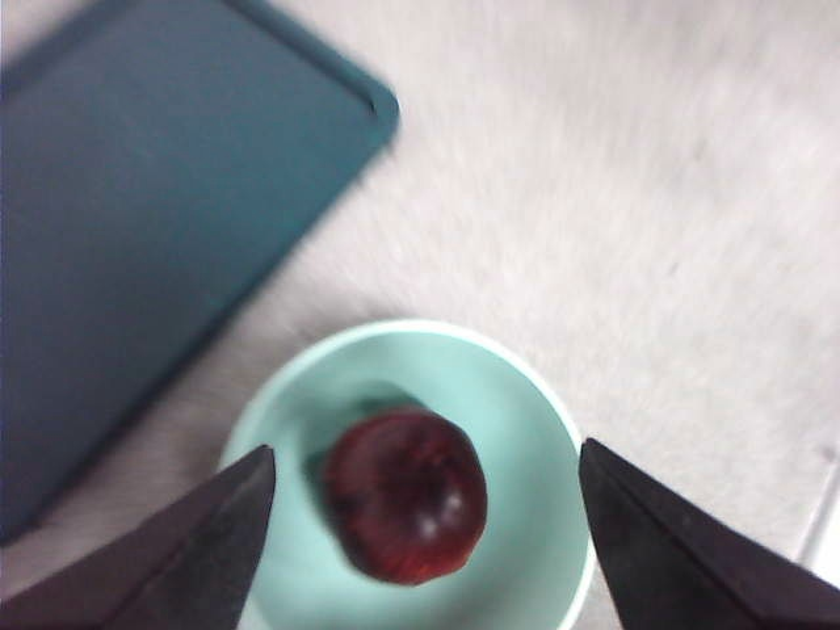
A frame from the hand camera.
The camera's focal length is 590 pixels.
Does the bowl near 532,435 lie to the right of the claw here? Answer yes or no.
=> yes
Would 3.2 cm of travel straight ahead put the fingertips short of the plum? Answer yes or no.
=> yes
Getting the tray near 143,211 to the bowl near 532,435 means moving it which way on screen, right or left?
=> right
